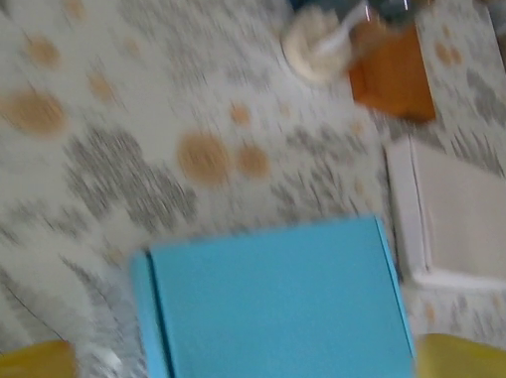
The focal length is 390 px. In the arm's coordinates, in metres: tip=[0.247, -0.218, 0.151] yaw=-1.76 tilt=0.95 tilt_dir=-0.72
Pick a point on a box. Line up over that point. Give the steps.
Box: at (274, 324)
Spot straight below the gripper: (93, 353)
Offset right in the image ≈ 0.095 m
Offset up in the image ≈ 0.015 m
Image right, in the arm's axes = (cos(yaw), sin(yaw)) = (cos(-1.76), sin(-1.76)) = (-0.188, -0.982)
Image up, in the arm's axes = (-sin(yaw), cos(yaw)) = (0.982, -0.188)
Move = offset right · image right + offset up · image up = 0.095 · (-0.188, -0.982) + 0.015 · (0.982, -0.188) = (-0.003, -0.096) m
New position = tip + move = (0.247, -0.218) + (-0.003, -0.096) = (0.244, -0.314) m
Distance to move = √((-0.003)² + (-0.096)²) = 0.096 m
Lined up before the move (within 0.02 m)? 0.096 ≥ 0.02, so no
